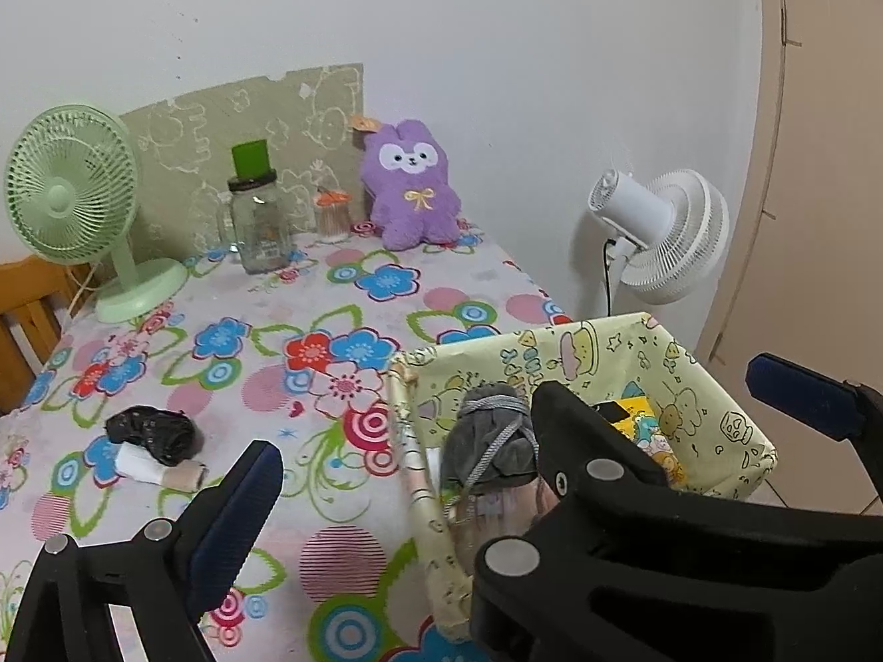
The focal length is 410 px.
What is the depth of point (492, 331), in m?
0.426
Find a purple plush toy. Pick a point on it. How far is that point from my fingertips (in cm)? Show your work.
Where the fingertips would meet: pixel (435, 438), depth ≈ 13.1 cm
Purple plush toy: pixel (404, 165), depth ≈ 57.0 cm
Forward = object depth − fingertip depth = 57.0 − 13.1 = 43.9 cm
Right of the fingertips ≈ -4.8 cm
Down from the fingertips ≈ -28.0 cm
Distance = √(forward² + right² + down²) = √(43.9² + (-4.8)² + (-28.0)²) = 52.3 cm
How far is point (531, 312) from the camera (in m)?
0.454
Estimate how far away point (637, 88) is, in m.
0.691
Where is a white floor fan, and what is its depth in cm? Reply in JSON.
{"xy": [666, 225], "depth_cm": 66.0}
